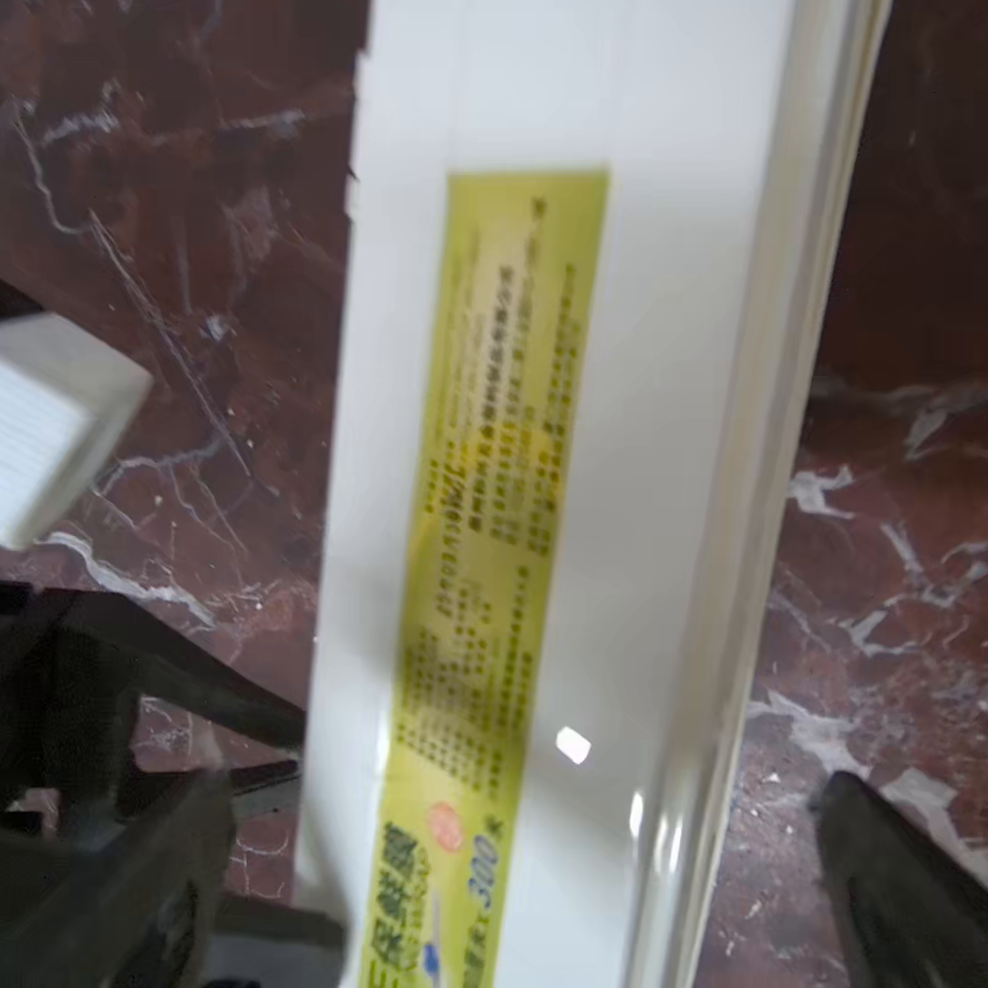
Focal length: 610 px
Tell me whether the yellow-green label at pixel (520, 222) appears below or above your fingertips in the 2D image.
In the 2D image, the yellow-green label at pixel (520, 222) is above the fingertips.
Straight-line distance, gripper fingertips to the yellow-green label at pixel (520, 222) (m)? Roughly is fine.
Looks like 0.08 metres.
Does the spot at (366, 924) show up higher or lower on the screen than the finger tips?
The spot at (366, 924) is lower in the photo.
